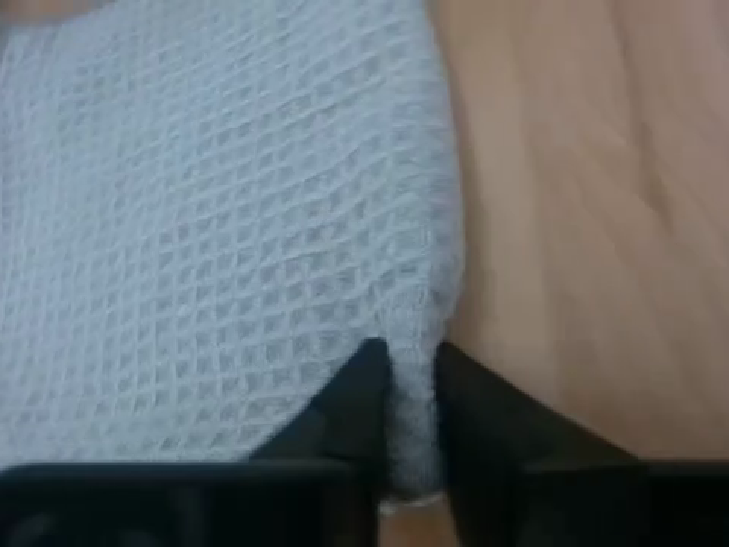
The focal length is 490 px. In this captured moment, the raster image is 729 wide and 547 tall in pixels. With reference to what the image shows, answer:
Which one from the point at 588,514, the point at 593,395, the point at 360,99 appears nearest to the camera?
the point at 588,514

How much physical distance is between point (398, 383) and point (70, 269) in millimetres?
128

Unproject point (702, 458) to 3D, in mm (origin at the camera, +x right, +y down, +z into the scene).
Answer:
(58, 32, 84)

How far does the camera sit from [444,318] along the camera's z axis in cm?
10.8

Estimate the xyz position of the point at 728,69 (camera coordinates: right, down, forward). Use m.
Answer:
(0.074, -0.041, 0.099)

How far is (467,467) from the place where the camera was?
0.251 ft

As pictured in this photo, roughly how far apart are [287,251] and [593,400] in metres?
0.080

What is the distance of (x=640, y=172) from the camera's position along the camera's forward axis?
10.1cm

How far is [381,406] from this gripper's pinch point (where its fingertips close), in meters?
0.033

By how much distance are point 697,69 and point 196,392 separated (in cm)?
13.8

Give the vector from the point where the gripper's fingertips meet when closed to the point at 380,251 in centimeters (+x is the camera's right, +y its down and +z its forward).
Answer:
(-0.6, -2.5, 0.8)

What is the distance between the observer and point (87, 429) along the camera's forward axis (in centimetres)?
14.2

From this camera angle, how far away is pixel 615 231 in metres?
0.100

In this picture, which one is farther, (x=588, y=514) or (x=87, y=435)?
(x=87, y=435)

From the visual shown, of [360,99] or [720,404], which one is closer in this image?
[720,404]

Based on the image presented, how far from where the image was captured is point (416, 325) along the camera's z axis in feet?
0.348

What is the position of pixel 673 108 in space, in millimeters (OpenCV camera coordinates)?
(64, -34, 101)

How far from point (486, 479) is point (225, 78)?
0.146m

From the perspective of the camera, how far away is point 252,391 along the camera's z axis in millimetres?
122

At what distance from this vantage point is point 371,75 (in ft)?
0.443

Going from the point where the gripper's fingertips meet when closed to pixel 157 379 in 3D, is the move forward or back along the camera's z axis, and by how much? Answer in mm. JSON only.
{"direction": "forward", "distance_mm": 26}

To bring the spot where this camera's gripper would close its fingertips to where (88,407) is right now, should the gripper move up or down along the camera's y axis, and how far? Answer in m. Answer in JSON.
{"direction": "down", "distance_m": 0.020}

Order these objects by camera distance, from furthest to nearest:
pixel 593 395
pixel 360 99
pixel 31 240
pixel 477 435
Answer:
pixel 31 240
pixel 360 99
pixel 593 395
pixel 477 435

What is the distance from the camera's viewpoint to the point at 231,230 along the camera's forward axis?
141 mm

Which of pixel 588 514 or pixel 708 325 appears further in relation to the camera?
pixel 708 325

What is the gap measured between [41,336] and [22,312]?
1.6 centimetres

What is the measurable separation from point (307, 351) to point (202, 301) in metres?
0.038
